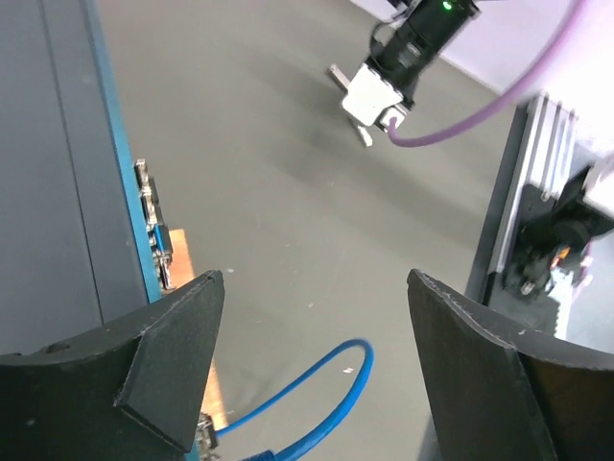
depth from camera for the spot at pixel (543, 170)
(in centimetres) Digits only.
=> 64.7
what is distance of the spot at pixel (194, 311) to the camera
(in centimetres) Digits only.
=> 11.6
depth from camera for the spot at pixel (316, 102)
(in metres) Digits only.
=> 0.561
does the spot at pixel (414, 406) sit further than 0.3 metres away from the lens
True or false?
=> True
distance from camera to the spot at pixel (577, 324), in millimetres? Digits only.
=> 568
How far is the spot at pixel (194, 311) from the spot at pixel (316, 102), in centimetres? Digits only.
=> 49.7
